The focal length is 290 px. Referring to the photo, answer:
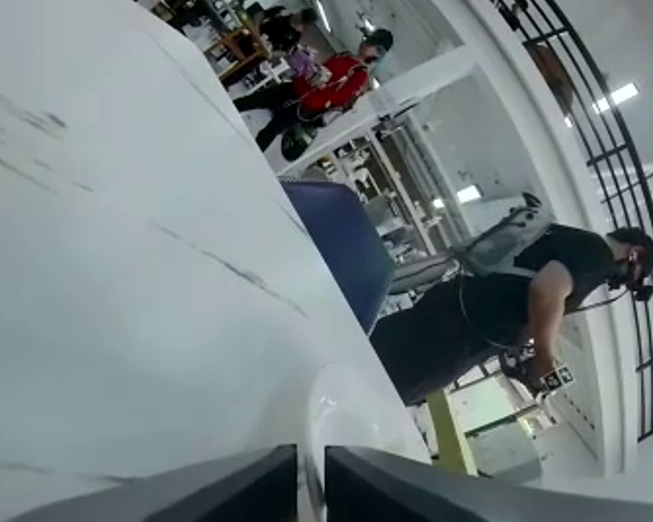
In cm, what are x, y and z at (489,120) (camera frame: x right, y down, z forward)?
(162.8, -145.3, 271.6)

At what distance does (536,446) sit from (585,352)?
2.04m

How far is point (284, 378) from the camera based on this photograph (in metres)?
0.16

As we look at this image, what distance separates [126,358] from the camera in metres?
0.08

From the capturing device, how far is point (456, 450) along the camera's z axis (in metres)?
1.06

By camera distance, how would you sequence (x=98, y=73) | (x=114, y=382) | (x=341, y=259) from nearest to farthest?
(x=114, y=382) < (x=98, y=73) < (x=341, y=259)

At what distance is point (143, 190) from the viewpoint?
0.430ft

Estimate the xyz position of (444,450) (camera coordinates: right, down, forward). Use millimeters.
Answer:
(536, 823, 1097)

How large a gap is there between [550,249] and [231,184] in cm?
97.6

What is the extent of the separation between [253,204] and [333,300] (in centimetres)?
13.5

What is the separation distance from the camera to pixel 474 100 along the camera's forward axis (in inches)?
109.87

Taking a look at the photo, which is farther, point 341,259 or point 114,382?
point 341,259

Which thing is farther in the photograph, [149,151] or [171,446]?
[149,151]

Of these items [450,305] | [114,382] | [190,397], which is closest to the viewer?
[114,382]

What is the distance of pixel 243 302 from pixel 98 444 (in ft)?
0.35

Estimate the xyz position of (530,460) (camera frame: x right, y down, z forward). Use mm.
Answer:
(2915, 2676, 3103)

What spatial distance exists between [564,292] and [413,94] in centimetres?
224.2

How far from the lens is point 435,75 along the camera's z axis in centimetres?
232.7

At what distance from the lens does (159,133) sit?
0.554ft

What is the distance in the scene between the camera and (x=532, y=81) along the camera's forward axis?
212.1cm

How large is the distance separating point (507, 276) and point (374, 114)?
204.5 centimetres

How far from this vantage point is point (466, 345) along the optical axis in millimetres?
870

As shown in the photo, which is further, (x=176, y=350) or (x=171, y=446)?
(x=176, y=350)
